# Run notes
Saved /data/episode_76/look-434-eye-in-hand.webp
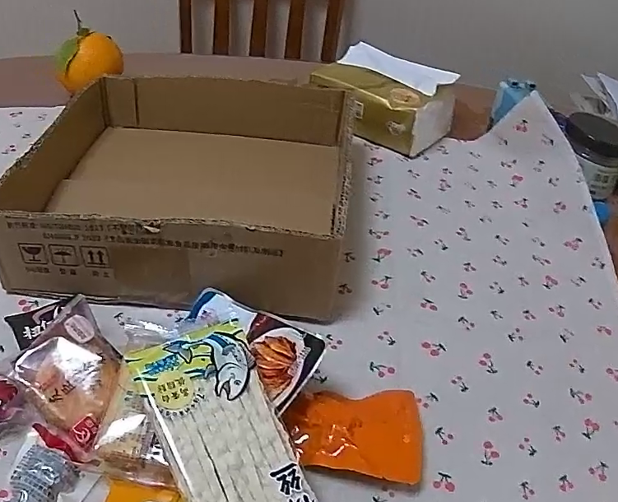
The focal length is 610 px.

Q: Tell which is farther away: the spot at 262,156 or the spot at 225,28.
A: the spot at 225,28
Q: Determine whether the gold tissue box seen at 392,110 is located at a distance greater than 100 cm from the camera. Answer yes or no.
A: no
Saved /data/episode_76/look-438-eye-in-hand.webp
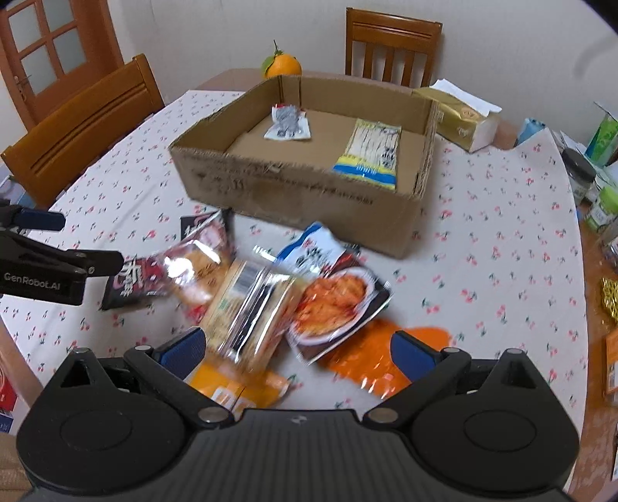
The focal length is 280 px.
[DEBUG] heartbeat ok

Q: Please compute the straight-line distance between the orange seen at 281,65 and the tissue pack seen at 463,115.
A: ~35.2 cm
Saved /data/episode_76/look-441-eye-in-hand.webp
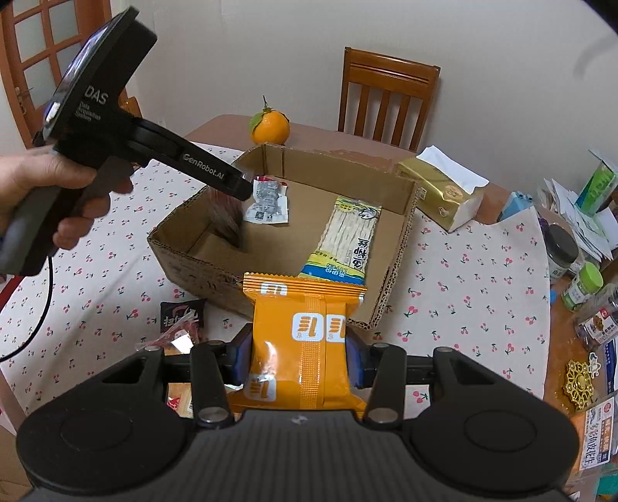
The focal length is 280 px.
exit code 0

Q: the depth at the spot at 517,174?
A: ~98.7 cm
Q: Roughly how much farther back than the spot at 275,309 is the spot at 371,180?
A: ~26.4 cm
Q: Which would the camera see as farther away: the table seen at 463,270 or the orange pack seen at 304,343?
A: the table
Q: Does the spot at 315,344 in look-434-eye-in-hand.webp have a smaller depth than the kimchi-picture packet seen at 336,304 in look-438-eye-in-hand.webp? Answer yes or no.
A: no
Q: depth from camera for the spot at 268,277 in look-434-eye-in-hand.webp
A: ~41.2 cm
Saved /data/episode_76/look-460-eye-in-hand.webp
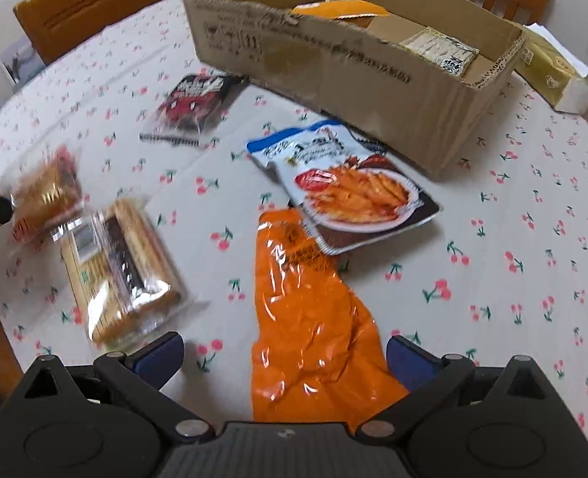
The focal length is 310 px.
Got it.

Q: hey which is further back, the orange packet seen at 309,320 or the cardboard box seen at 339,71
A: the cardboard box
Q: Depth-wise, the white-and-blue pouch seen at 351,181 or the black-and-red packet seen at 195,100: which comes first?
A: the white-and-blue pouch
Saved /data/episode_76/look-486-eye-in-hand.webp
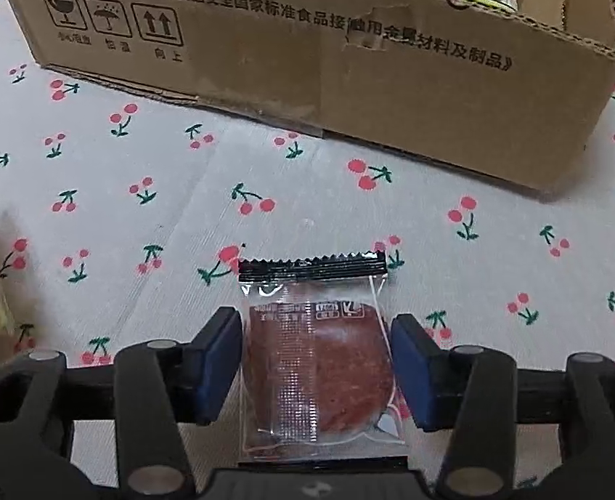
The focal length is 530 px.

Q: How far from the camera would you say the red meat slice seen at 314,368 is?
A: ~14.1 cm
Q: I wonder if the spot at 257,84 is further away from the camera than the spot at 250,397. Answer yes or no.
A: yes
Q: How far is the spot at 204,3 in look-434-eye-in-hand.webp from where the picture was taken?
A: ~134.6 cm
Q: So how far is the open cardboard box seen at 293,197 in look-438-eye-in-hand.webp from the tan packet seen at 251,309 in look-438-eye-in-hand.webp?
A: ~10.9 cm
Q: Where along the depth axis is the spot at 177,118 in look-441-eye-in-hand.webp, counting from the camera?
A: ~161.5 cm
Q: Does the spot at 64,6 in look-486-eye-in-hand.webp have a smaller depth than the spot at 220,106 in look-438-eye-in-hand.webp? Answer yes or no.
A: yes
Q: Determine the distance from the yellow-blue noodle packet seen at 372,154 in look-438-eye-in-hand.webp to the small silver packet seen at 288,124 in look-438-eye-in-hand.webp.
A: ~13.4 cm
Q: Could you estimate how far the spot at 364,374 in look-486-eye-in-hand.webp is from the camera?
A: ~14.0 cm
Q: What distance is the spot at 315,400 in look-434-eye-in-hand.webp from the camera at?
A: ~35.9 cm
